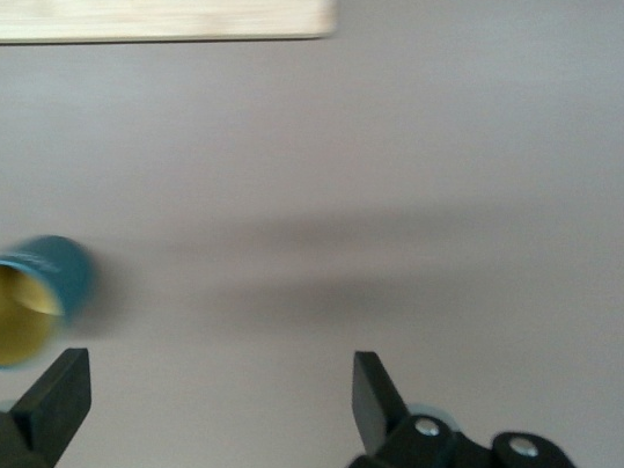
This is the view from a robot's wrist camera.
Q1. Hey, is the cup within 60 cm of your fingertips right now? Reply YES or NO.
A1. YES

